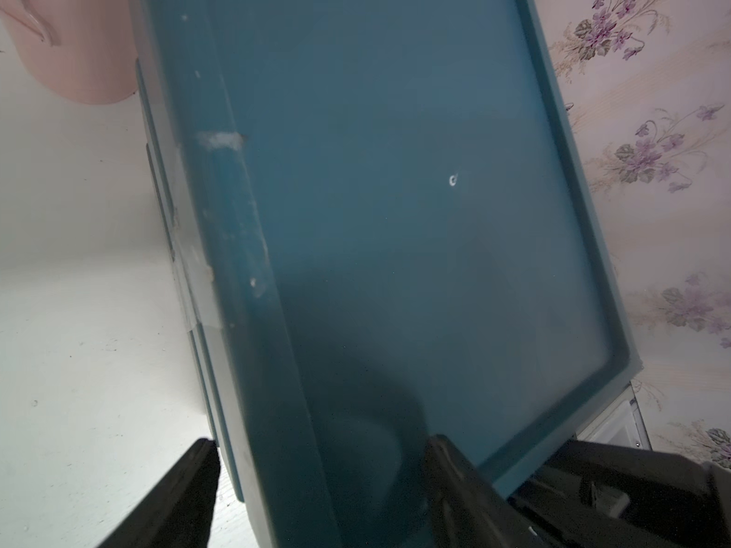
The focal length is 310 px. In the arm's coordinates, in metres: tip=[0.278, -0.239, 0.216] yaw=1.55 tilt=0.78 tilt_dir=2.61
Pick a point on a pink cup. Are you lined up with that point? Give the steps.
Pink cup: at (75, 52)
Where the gripper would land if lowered vertically: (323, 451)
Gap right in the image ≈ -0.119 m
Gap up in the image ≈ 0.218 m
Image right, in the arm's axes = (cos(yaw), sin(yaw)) = (cos(1.55), sin(1.55)) = (0.021, 1.000)
Image up, in the arm's axes = (-sin(yaw), cos(yaw)) = (-1.000, 0.021)
Move = gap right × image right + gap up × image up = -0.119 × (0.021, 1.000) + 0.218 × (-1.000, 0.021) = (-0.220, -0.114) m
Goal = tip + move = (0.278, -0.239) + (-0.220, -0.114) = (0.058, -0.353) m
Length of the move = √((-0.220)² + (-0.114)²) = 0.248 m
Lined up (within 0.02 m)? 0.248 ≥ 0.02, so no
